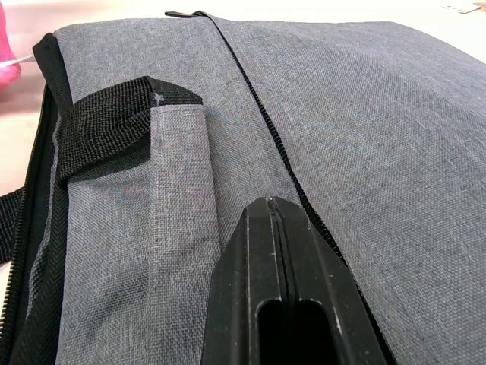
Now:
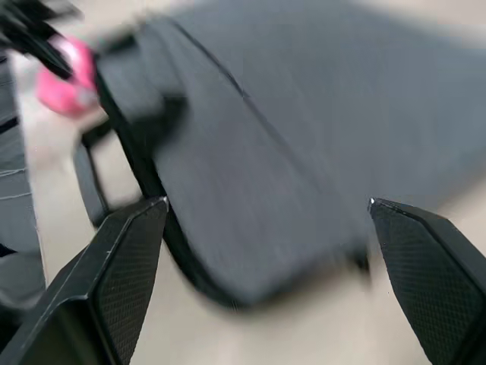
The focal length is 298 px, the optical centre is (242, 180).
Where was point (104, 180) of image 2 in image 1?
out of view
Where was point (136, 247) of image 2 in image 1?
on the gripper
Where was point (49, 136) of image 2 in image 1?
out of view
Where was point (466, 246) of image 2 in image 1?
on the gripper
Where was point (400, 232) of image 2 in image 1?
on the gripper
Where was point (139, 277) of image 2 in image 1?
on the gripper
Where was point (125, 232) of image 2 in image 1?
on the gripper
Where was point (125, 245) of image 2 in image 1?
on the gripper
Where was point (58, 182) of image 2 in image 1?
out of view
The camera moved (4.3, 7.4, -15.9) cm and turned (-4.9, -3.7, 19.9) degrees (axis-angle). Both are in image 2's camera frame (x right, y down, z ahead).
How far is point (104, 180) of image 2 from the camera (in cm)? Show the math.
Match in image 1: out of view, so can't triangulate
Estimated depth ≈ 24.5 cm
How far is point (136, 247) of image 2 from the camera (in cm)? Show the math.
Match in image 1: it moves with the camera, so can't triangulate
Estimated depth ≈ 7.5 cm
